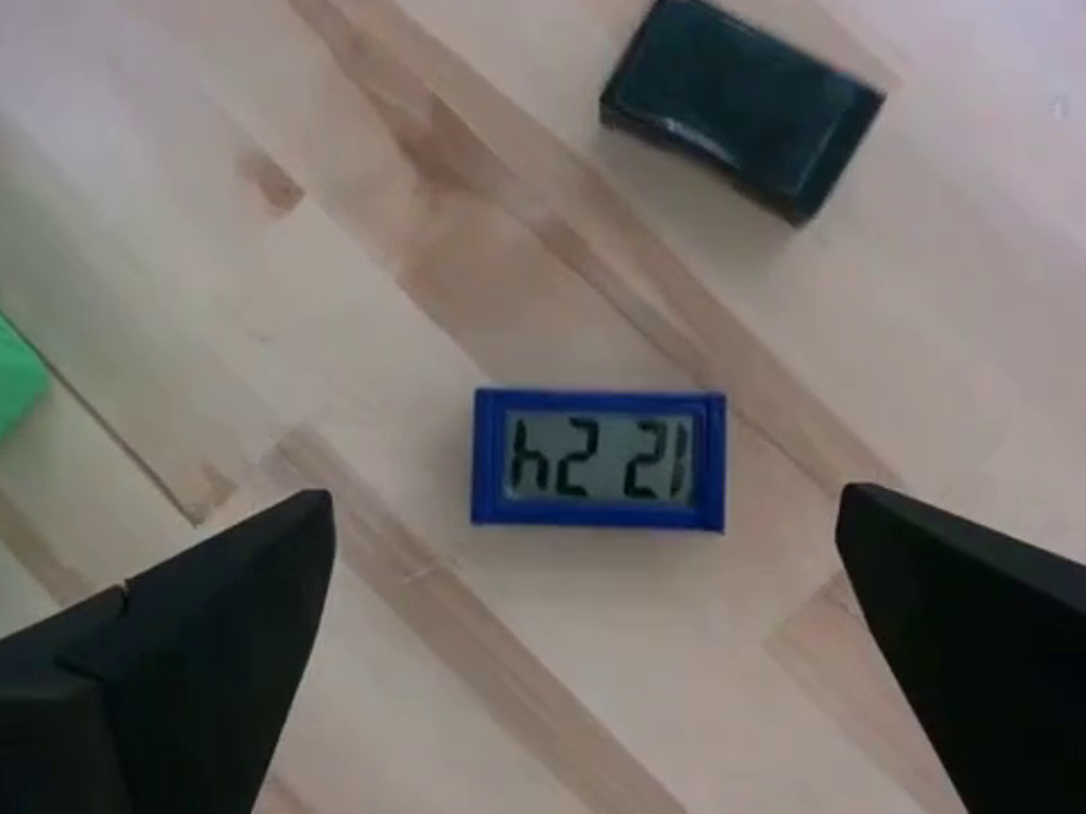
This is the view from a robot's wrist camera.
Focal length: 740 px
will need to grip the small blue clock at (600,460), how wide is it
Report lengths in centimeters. 3.3 cm
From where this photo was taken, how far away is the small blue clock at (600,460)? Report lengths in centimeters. 18.1 cm
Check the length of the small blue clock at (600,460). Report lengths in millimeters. 62 mm
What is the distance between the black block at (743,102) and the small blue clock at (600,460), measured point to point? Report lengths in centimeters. 9.3 cm
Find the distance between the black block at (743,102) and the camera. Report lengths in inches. 7.0 in
